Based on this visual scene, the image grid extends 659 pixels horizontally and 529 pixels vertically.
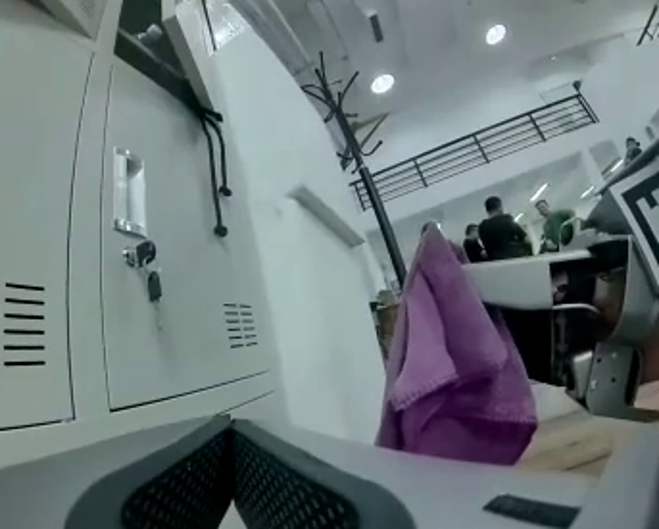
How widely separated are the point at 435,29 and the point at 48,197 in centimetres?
583.4

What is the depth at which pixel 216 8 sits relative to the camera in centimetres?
76.1

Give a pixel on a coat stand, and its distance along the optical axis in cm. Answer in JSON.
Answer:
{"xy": [352, 145], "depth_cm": 139.4}

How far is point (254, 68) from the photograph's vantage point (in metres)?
0.567

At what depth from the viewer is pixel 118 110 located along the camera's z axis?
0.258 m

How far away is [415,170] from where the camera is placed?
614.2 centimetres

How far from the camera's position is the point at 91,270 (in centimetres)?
18.6

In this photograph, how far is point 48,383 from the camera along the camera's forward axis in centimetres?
12.7

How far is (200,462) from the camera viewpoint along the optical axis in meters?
0.074

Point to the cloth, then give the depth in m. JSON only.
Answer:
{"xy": [452, 360], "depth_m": 0.173}

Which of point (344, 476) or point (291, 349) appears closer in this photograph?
point (344, 476)

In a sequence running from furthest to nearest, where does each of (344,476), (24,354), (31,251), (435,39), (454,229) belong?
1. (454,229)
2. (435,39)
3. (31,251)
4. (24,354)
5. (344,476)

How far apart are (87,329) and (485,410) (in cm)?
29.0

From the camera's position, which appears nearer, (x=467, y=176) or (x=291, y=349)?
(x=291, y=349)

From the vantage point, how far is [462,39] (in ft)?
14.202

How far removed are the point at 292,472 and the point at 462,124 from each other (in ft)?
22.833

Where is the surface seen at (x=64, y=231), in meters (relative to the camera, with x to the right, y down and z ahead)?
(-0.209, -0.029, 0.168)

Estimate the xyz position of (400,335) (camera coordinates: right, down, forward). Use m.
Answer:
(0.048, 0.046, 0.195)

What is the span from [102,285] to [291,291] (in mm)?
302
